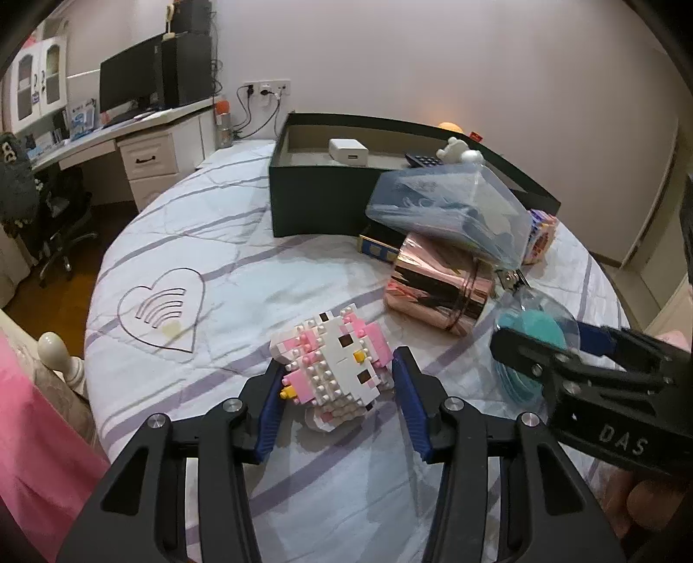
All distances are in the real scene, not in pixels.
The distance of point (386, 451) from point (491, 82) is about 166.5 centimeters.
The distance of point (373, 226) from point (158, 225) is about 18.4 centimeters.
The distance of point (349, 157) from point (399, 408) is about 28.8 centimeters.
